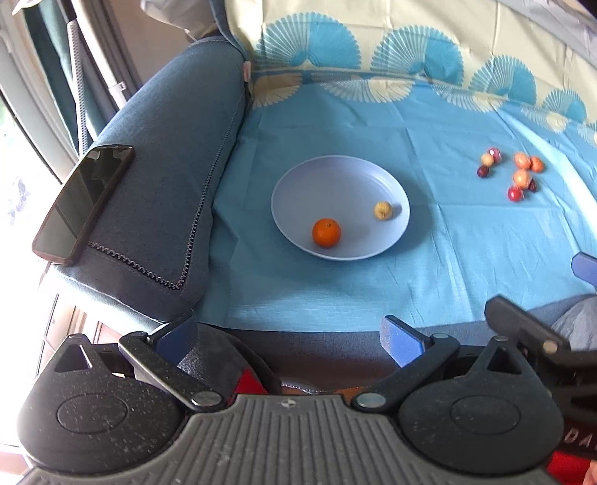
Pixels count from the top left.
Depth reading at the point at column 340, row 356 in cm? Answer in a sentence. The depth is 29.7 cm.
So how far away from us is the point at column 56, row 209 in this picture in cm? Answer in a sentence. I'd estimate 22.0 cm.
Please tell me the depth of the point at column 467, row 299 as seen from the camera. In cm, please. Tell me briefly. Depth: 31.5 cm.
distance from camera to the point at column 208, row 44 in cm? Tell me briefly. Somewhere near 53.6 cm.
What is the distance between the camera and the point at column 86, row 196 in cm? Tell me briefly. Estimated at 23.5 cm.
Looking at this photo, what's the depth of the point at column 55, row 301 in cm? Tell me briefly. Somewhere near 72.3 cm.
